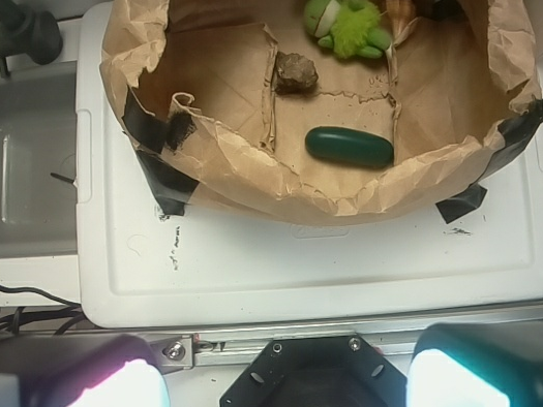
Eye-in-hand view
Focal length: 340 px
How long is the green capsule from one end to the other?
Looks like 2.9 inches.
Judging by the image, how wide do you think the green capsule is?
Close to 1.2 inches.
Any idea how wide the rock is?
Around 1.4 inches across.
